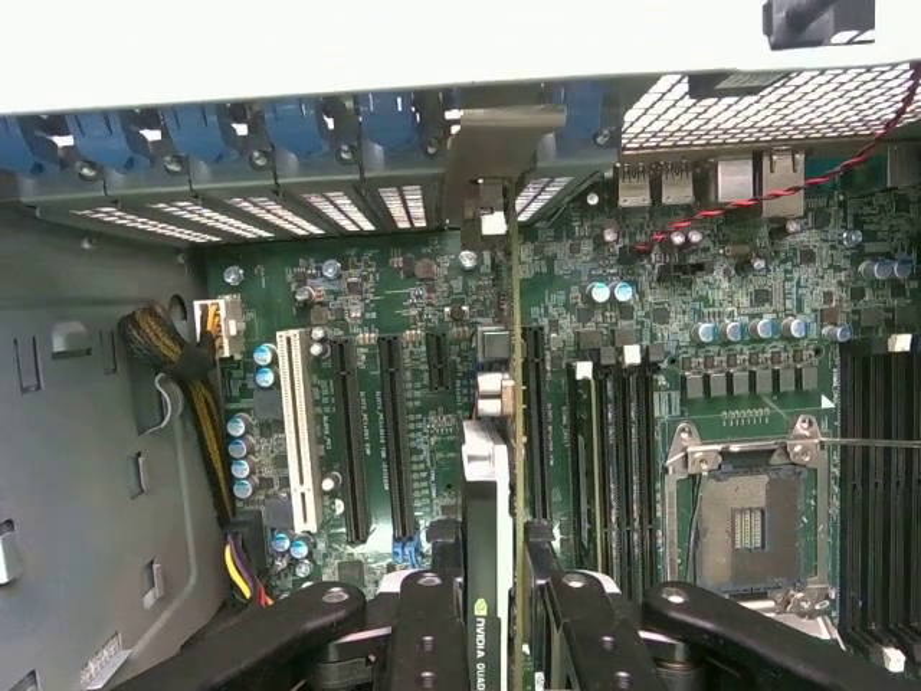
The empty processor socket width?
A) 2.9cm
B) 5.2cm
Answer: B
between the empty processor socket and the silvery metal bracket which is further from camera
A) the empty processor socket
B) the silvery metal bracket
Answer: A
What is the distance between the green motherboard @ (691, 303) and the silvery metal bracket @ (498, 144), measured point to point?
A) 7.4cm
B) 33.4cm
C) 15.7cm
D) 71.0cm
Answer: C
